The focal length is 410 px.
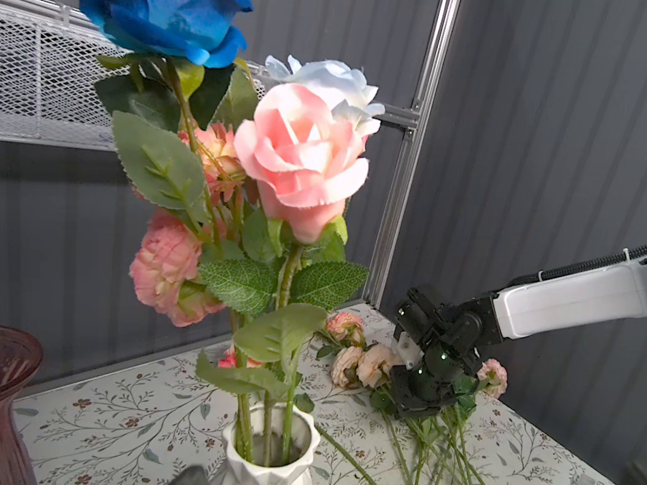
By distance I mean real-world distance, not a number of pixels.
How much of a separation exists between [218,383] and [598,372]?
0.753m

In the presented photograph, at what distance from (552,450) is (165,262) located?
2.453ft

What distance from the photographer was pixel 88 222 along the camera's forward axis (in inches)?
25.93

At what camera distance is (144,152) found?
0.231 metres

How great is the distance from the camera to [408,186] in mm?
1013

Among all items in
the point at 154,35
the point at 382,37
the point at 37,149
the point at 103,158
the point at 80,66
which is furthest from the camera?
the point at 382,37

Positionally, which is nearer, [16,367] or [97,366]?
[16,367]

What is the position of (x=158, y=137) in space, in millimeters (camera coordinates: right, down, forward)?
(-77, -48, 228)

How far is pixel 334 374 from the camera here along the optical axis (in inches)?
29.95

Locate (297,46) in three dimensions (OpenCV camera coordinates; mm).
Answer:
(-35, -310, 732)

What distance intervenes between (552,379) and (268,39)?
792mm

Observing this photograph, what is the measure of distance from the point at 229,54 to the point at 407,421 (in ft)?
2.070

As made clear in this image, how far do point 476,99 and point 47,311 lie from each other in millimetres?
827

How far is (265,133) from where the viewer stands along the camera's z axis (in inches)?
7.24

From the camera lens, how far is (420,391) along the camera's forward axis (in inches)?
23.16

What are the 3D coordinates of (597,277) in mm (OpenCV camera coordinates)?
(301, 36, 399)

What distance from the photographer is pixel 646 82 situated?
0.604 m

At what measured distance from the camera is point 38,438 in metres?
0.597

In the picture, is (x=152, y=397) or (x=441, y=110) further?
(x=441, y=110)

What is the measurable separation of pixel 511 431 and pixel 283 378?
2.120 ft

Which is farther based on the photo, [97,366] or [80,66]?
[97,366]

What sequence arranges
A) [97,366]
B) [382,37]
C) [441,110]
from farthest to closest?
1. [441,110]
2. [382,37]
3. [97,366]

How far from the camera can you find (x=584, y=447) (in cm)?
72.5
